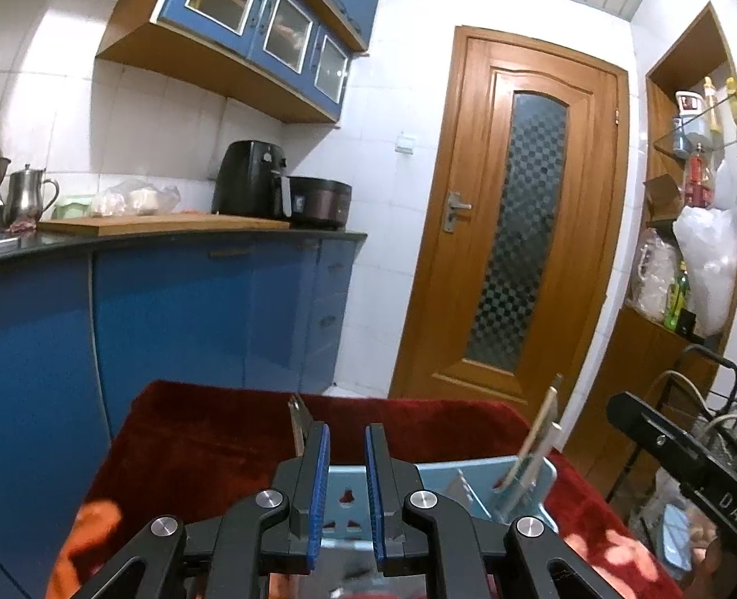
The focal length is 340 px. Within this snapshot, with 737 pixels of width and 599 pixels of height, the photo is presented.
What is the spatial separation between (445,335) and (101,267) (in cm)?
136.1

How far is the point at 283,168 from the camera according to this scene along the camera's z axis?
3.771 ft

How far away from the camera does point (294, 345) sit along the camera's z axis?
4.068 feet

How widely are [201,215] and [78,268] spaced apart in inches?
17.73

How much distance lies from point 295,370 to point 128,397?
776 millimetres

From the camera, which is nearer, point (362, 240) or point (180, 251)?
point (180, 251)

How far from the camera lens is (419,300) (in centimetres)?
154.1

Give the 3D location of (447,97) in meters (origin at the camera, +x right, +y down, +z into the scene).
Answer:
(0.366, -0.930, 1.351)

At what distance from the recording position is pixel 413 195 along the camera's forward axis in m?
1.482

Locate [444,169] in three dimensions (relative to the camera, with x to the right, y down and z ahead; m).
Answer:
(0.336, -0.579, 1.416)

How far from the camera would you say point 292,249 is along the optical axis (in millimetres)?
1055

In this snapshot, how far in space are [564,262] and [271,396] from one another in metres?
1.343

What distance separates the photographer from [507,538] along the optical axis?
0.059 metres

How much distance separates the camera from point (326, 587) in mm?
133

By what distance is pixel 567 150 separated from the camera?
48.26 inches

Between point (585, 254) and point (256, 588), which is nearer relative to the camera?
point (256, 588)

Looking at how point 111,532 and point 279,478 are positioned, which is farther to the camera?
point 111,532

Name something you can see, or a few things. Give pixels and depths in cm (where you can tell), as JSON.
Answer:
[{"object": "pale blue utensil caddy", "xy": [535, 476], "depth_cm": 21.7}, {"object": "red cloth", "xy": [201, 440], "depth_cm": 31.8}, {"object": "metal handle", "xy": [296, 415]}]
